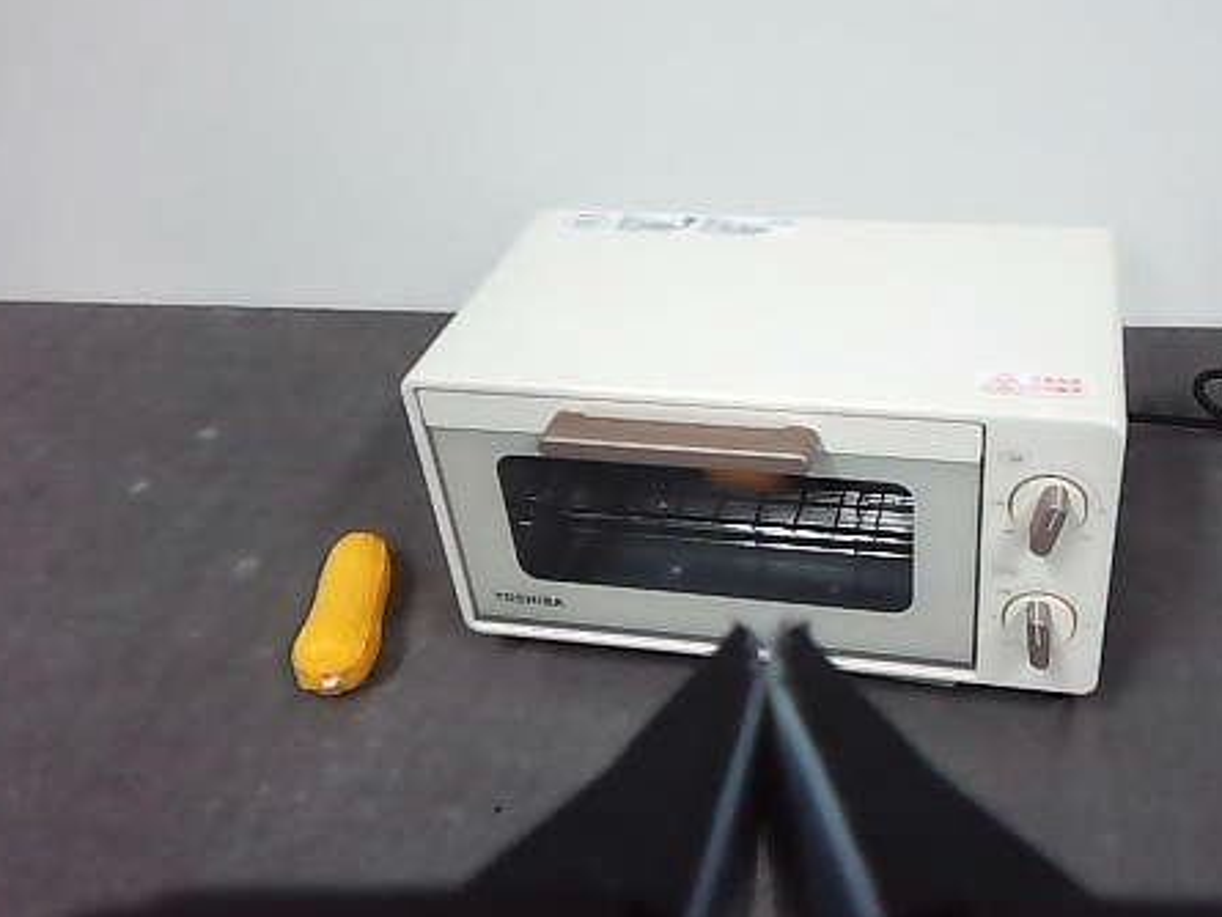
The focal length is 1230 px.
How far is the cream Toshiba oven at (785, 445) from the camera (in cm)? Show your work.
Physical span ≈ 35.2 cm
Endpoints: (413, 427), (1121, 462)
Apparent span = √((1121 − 413)² + (462 − 427)²) = 709 px
Depth = focal length × physical span ÷ apparent span = 1230 × 35.2 ÷ 709 = 61.1 cm
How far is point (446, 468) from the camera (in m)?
0.652
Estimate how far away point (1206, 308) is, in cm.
101.5
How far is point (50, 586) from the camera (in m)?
0.800
